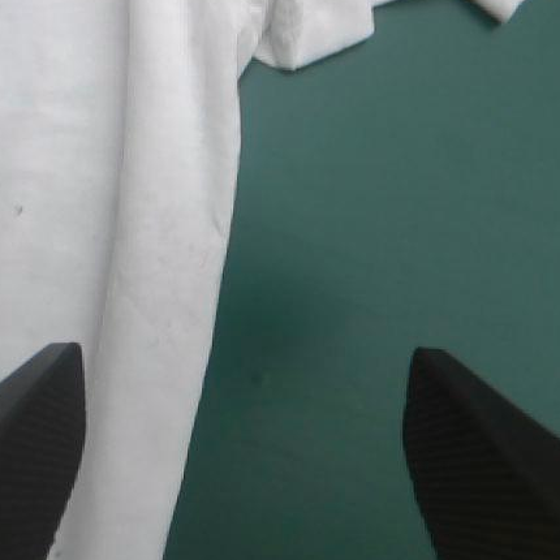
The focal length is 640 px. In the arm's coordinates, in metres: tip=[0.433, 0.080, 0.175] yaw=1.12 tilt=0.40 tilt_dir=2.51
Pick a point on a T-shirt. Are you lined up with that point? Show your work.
T-shirt: pixel (34, 136)
Where the gripper would land: (220, 326)
Gap right in the picture ≈ -0.063 m
Gap up in the picture ≈ 0.062 m
Picture right, in the arm's axes = (cos(yaw), sin(yaw)) = (cos(1.12), sin(1.12)) = (0.436, 0.900)
Picture up, in the arm's axes = (-sin(yaw), cos(yaw)) = (-0.900, 0.436)
Move = gap right · picture right + gap up · picture up = -0.063 · (0.436, 0.900) + 0.062 · (-0.900, 0.436) = (-0.083, -0.030) m
Goal = tip + move = (0.433, 0.080) + (-0.083, -0.030) = (0.350, 0.050) m
Length of the move = √((-0.083)² + (-0.030)²) = 0.088 m
Lined up (within 0.02 m)? 0.088 ≥ 0.02, so no
